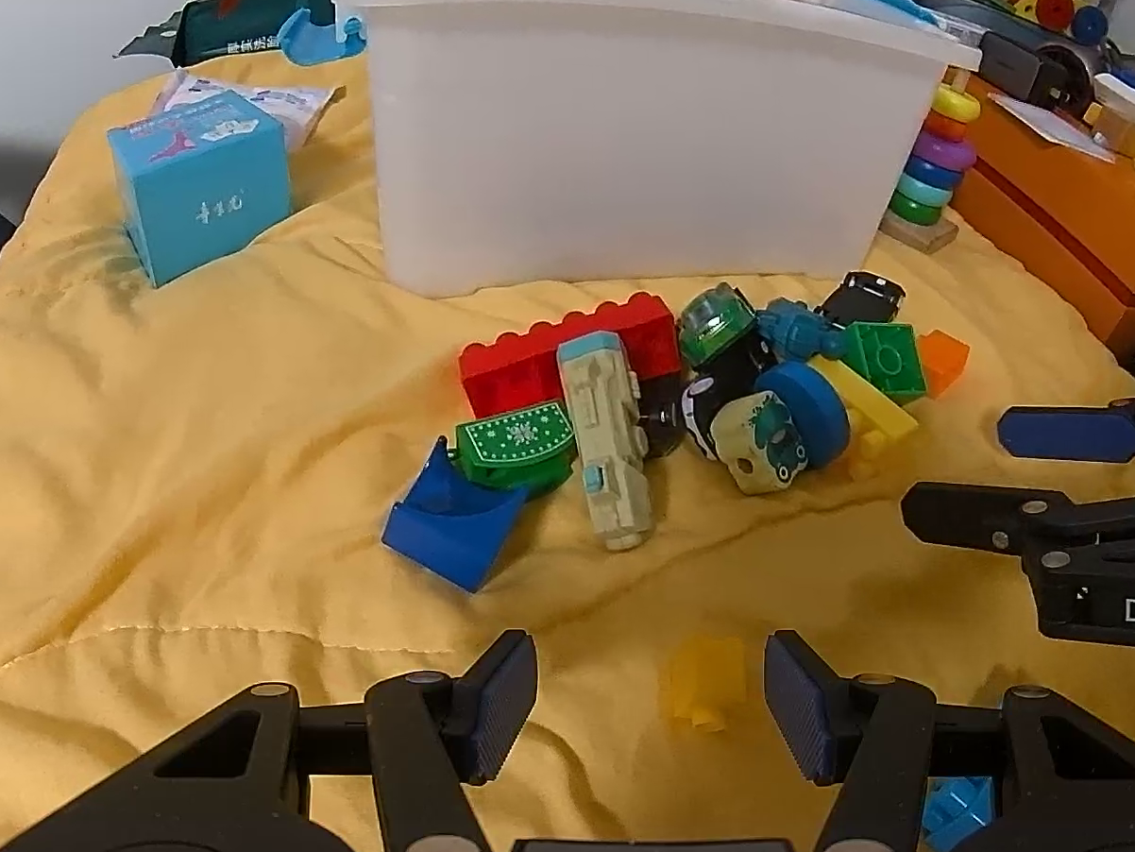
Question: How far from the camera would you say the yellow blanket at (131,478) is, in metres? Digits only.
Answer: 0.191

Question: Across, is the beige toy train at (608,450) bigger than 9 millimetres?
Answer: yes

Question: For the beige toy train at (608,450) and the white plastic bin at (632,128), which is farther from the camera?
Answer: white plastic bin

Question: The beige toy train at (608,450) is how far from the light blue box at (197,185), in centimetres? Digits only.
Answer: 24.1

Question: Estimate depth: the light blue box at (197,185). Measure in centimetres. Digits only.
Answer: 25.6

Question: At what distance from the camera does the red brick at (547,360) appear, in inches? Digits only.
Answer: 9.0

